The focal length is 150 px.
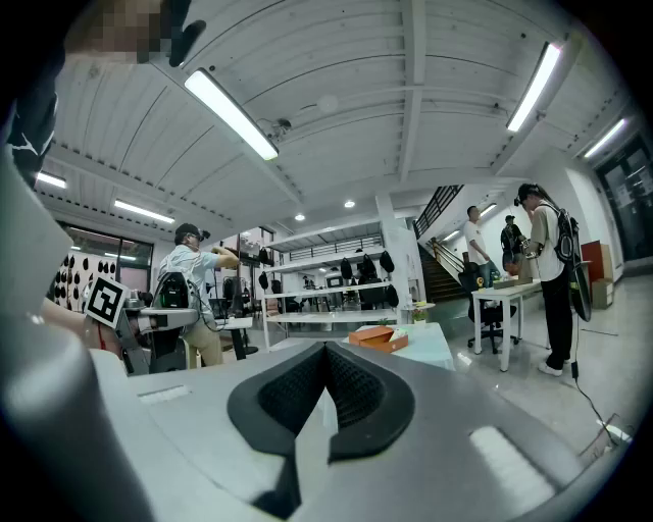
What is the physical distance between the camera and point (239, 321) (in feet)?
4.995

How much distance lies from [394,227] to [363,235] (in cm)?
51.6

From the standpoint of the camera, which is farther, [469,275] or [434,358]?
[469,275]

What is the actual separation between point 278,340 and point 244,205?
2.816 metres

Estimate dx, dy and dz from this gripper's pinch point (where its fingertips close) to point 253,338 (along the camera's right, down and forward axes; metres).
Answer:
(-1.560, 1.605, 2.896)

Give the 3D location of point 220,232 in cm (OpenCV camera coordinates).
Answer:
(-271.5, -78.6, 353.9)

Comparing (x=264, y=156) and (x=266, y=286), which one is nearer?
(x=264, y=156)

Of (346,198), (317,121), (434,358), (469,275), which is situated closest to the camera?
(434,358)

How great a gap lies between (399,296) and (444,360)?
1.516 meters

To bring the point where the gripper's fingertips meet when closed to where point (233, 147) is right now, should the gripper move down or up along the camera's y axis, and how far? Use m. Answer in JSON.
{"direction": "up", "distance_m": 1.538}

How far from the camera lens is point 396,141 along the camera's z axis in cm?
172.3

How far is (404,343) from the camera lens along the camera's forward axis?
729mm

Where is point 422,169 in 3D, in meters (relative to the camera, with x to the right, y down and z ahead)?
(1.756, -1.686, 2.266)

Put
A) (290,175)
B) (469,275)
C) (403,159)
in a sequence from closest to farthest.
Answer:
(469,275)
(403,159)
(290,175)

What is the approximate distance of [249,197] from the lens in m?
2.653

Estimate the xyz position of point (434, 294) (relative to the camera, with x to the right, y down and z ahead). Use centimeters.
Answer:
(310.0, 88.6, 384.0)

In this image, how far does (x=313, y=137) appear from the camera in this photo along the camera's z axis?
1.635 m

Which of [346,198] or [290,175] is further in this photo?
[346,198]

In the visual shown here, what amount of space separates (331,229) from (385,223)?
2.425ft

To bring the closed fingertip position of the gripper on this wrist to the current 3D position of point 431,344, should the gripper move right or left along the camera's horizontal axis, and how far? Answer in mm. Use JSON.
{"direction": "right", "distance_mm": 567}

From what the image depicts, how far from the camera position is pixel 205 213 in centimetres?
275.5

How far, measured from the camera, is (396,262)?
6.798 feet

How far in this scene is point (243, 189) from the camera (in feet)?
7.843

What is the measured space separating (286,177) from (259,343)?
3.226 m

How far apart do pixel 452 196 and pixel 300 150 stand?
4550 mm

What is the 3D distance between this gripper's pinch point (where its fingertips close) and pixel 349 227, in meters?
2.166

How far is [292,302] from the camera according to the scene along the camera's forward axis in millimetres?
3461
